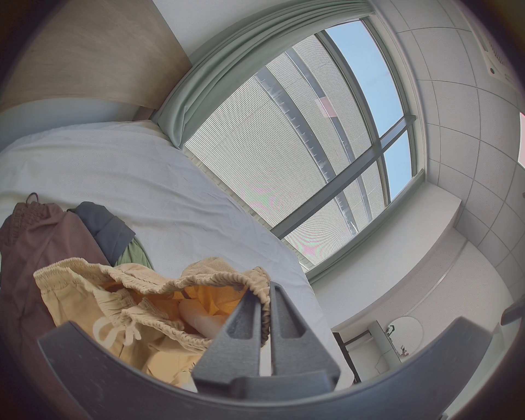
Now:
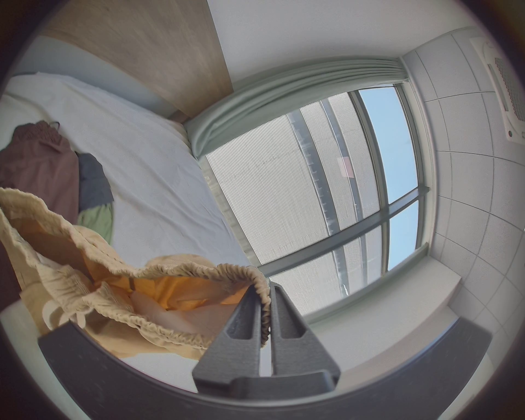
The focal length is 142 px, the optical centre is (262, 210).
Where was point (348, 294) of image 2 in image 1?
[357, 230]
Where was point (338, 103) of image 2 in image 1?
[304, 45]
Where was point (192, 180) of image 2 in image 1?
[185, 172]
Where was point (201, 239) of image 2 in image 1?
[220, 225]
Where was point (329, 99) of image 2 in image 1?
[294, 47]
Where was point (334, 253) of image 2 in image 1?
[335, 197]
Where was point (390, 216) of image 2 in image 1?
[383, 150]
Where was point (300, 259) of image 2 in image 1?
[307, 209]
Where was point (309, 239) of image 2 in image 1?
[311, 189]
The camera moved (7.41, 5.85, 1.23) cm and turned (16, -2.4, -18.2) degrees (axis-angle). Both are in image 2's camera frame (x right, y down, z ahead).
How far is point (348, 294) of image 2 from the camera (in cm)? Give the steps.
Same point in image 1: (357, 230)
Lens distortion: too large to triangulate
Estimated depth: about 163.9 cm
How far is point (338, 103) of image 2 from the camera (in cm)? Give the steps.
Same point in image 1: (304, 45)
Lens distortion: too large to triangulate
Estimated depth: about 105.4 cm
